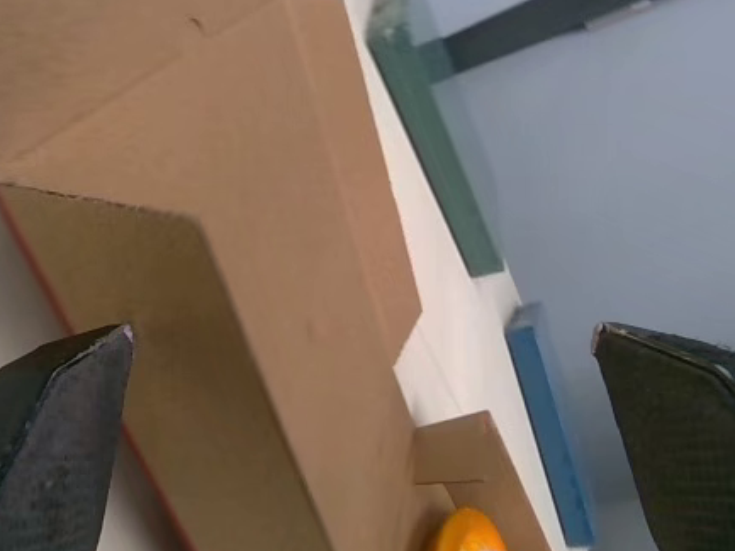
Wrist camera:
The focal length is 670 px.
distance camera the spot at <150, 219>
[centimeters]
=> ~9.4 centimeters.
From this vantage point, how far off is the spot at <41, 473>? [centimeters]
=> ~6.5 centimeters.
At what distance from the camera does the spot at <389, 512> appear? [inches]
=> ~11.5 inches.
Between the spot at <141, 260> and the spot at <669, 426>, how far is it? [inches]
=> ~3.0 inches.
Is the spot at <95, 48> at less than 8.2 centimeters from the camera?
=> No.
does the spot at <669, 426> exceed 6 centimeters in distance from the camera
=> Yes.
